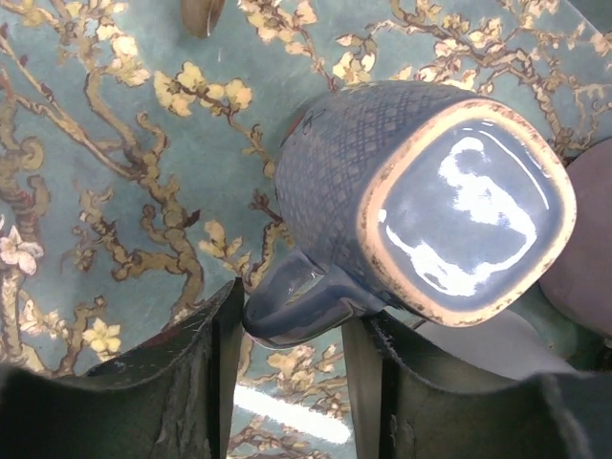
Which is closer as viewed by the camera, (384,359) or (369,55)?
(384,359)

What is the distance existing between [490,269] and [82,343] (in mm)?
161

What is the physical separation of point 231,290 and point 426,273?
6.6 cm

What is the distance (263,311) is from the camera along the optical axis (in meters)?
0.12

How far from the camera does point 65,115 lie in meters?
0.15

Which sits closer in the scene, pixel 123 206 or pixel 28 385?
pixel 28 385

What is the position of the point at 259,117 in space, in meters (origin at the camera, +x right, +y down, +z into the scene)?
(-0.018, -0.043, 0.159)

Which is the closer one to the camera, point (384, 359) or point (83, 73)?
point (384, 359)

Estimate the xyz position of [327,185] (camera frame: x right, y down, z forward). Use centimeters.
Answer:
(0.5, -1.0, 9.6)

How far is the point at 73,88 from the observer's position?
149 mm

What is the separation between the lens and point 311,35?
0.509ft

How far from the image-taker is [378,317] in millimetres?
105

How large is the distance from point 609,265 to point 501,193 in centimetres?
9.6

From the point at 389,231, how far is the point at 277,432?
146 millimetres

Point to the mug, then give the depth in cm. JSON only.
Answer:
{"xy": [433, 191], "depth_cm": 8.3}

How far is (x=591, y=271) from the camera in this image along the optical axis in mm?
158

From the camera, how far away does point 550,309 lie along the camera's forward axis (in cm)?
19.6

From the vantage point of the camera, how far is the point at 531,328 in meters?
0.19

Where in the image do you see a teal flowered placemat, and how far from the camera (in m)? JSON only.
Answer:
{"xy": [42, 143], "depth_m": 0.152}
